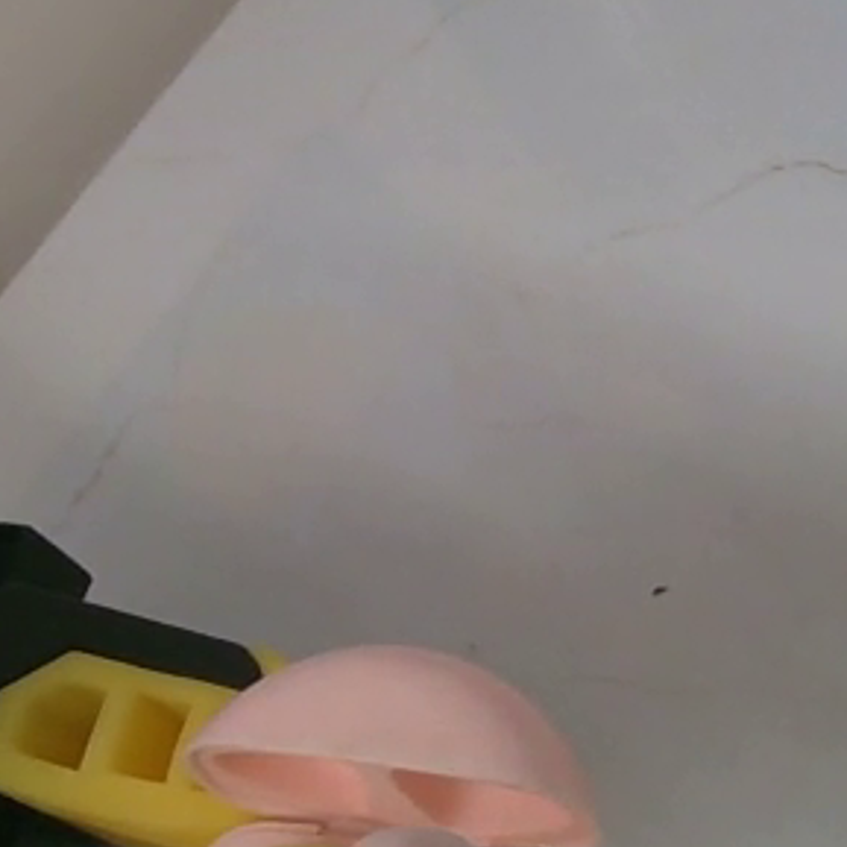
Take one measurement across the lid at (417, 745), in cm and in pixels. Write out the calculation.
True span ~ 4.0 cm
Endpoints: (209, 723), (576, 762)
Span in pixels = sqrt((576 - 209)**2 + (762 - 723)**2) = 369 px
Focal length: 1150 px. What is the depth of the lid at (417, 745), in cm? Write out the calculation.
Depth = focal length * true span / span in pixels = 1150 * 4.0 / 369 = 12.5 cm
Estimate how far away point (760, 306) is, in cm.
31.9
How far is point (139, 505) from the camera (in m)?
0.444
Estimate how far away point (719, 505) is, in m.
0.294
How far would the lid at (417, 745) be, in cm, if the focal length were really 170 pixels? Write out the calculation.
Depth = focal length * true span / span in pixels = 170 * 4.0 / 369 = 1.8 cm
